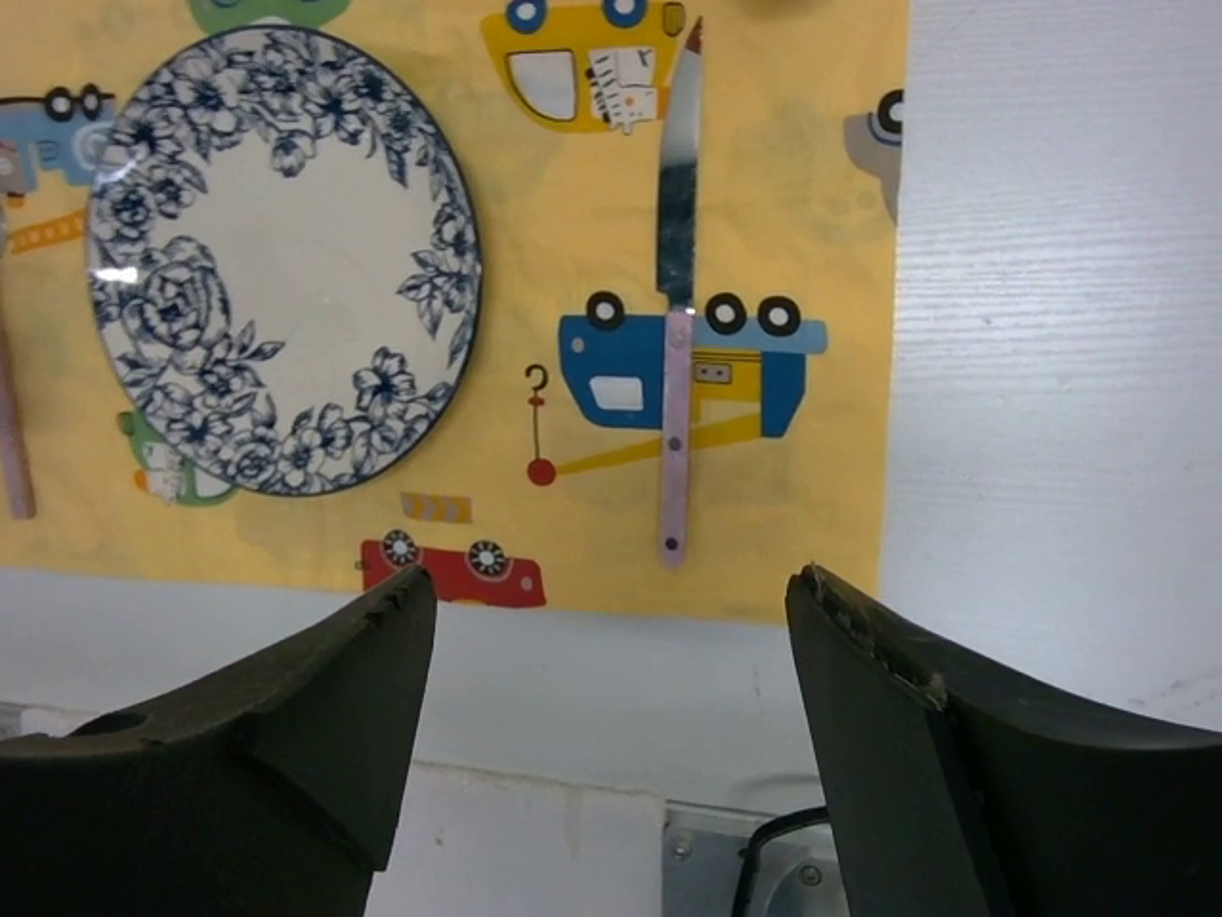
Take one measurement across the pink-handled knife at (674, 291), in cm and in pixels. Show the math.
Physical span ≈ 21.9 cm
Opposite edges: (666, 564), (682, 52)
Apparent span = √((682 − 666)² + (564 − 52)²) = 512 px
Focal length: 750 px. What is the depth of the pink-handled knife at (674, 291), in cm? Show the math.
Depth = focal length × physical span ÷ apparent span = 750 × 21.9 ÷ 512 = 32.1 cm
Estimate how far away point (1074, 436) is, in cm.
29.8
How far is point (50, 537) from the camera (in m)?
0.437
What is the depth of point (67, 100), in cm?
38.5
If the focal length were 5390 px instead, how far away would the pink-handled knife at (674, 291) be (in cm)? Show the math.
Depth = focal length × physical span ÷ apparent span = 5390 × 21.9 ÷ 512 = 230.5 cm
